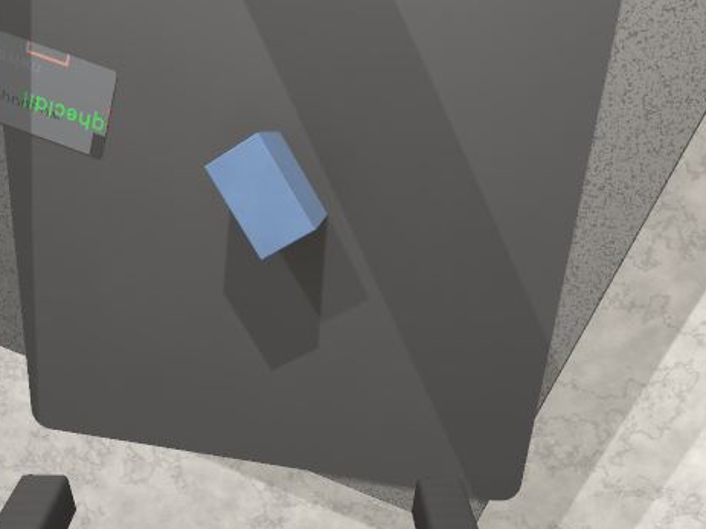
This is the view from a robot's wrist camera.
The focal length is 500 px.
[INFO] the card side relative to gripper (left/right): Left.
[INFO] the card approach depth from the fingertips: 10.1 inches.
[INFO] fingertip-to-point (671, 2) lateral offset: Right 7.8 inches.
